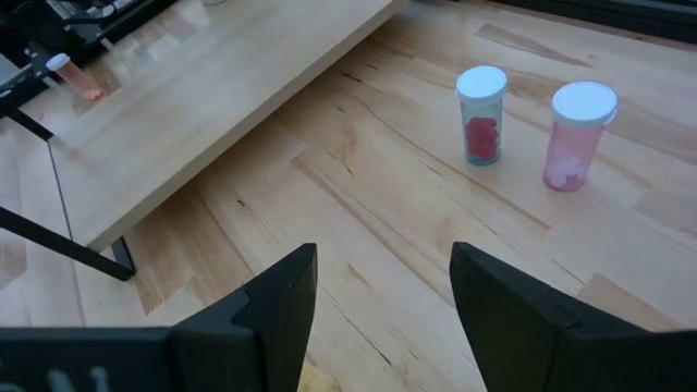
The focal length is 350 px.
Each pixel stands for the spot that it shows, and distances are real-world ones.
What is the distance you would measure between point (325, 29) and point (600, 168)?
0.798ft

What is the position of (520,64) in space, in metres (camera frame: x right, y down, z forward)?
(0.134, -0.106, 0.283)

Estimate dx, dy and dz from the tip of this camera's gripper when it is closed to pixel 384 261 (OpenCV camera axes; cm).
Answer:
(0.9, 2.3, 11.4)

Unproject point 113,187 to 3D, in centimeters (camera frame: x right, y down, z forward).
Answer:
(-19.1, -0.7, 27.9)

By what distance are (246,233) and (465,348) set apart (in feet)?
0.564

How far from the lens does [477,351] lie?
8.8 centimetres

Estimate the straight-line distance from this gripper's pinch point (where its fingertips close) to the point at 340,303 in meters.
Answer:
0.120

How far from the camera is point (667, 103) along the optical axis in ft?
0.741

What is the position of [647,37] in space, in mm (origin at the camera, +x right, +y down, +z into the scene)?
(217, -117, 260)

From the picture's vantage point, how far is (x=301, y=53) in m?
0.306

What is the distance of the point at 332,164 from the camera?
0.282 metres

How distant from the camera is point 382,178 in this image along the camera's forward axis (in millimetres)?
261

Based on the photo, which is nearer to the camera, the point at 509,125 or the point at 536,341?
the point at 536,341

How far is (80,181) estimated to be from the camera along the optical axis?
29.9cm

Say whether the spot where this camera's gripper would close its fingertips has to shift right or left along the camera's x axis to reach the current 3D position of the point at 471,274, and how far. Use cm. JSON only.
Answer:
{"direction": "right", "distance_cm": 1.9}

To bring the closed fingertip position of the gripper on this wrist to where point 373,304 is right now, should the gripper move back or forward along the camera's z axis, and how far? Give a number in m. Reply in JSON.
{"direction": "forward", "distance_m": 0.102}

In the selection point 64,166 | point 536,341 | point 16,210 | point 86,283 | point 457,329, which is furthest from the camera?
point 16,210

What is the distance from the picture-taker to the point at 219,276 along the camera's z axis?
255 mm

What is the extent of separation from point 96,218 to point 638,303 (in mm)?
348

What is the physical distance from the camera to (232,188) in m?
0.302

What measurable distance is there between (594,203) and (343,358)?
0.170 meters

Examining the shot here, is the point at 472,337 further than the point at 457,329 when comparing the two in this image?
No

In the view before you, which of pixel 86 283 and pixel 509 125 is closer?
pixel 509 125

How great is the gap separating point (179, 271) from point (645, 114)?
342 mm

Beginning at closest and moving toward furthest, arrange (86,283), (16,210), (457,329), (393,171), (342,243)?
1. (457,329)
2. (342,243)
3. (393,171)
4. (86,283)
5. (16,210)

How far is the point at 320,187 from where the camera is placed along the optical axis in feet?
0.896

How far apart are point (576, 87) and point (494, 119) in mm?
43
